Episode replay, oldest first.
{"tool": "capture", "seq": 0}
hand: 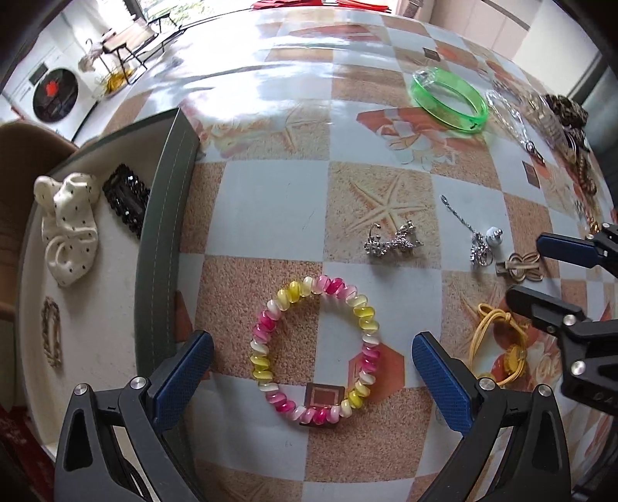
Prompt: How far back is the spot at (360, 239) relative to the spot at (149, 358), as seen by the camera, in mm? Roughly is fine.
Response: The spot at (360, 239) is 38 mm farther back.

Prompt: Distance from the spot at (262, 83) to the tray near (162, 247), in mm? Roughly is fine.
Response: I get 158 mm.

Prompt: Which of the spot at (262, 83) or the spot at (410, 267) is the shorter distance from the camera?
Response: The spot at (410, 267) is nearer.

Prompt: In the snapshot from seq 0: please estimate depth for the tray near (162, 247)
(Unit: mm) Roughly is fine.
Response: 108 mm or so.

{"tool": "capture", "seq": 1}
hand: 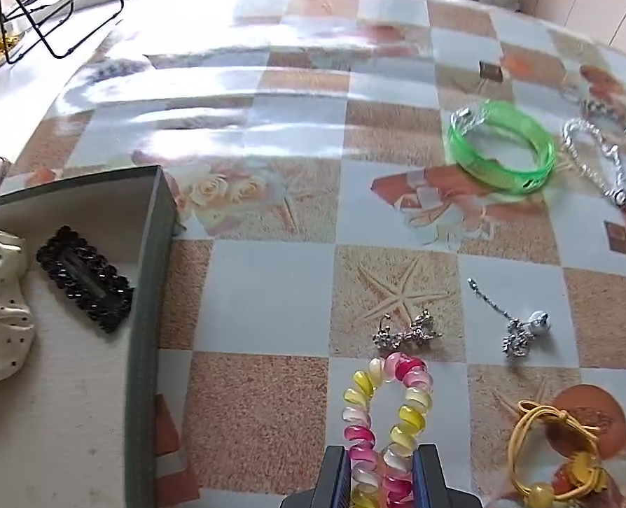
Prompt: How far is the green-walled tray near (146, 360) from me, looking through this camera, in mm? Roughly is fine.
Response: Approximately 180 mm.

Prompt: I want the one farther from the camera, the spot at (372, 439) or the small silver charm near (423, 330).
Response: My answer is the small silver charm near (423, 330).

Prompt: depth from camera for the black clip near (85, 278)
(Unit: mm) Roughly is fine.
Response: 213 mm from the camera.

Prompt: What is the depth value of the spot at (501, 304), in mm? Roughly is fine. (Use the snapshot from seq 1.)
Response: Its depth is about 211 mm.

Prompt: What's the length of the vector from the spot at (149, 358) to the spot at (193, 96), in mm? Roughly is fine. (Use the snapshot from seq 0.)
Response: About 215 mm, straight-line.

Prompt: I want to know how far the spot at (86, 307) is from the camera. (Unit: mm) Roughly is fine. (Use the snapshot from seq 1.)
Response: I'd say 204 mm.

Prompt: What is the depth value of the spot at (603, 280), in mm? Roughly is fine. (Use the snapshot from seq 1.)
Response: Its depth is about 221 mm.

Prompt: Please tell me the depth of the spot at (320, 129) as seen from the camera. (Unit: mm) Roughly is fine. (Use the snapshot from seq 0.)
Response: It's roughly 143 mm from the lens.

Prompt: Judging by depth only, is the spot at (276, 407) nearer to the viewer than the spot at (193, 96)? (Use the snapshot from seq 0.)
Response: Yes.

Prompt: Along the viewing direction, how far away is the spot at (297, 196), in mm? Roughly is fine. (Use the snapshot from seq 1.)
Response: I'd estimate 250 mm.

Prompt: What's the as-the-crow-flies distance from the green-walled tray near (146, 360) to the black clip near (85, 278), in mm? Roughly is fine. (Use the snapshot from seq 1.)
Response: roughly 69 mm

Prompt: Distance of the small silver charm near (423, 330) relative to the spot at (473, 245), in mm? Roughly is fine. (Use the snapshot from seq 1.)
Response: Around 63 mm.

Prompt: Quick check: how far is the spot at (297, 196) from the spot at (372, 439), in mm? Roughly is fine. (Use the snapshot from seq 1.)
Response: Somewhere around 158 mm.

